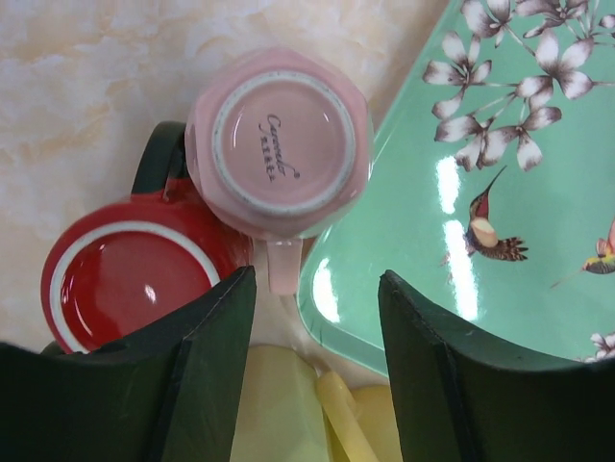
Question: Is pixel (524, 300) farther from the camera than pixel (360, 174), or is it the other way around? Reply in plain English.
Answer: My answer is pixel (524, 300).

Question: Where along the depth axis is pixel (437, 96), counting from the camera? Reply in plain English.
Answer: Around 233 mm.

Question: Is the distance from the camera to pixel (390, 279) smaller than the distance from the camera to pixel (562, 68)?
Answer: yes

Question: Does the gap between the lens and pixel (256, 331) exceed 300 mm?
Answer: no

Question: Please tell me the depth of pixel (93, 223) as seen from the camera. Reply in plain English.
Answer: It's about 148 mm away.

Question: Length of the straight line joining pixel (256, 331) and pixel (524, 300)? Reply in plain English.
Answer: Looks like 192 mm.

